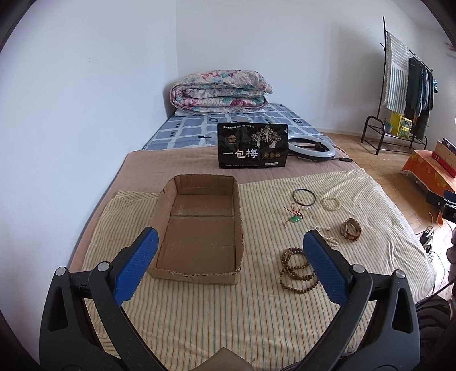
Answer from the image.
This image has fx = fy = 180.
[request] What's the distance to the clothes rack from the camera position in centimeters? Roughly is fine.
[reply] Close to 167 centimetres.
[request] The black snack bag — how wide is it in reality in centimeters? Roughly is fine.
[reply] 15 centimetres or so.
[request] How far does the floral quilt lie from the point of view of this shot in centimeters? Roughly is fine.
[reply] About 114 centimetres from the camera.
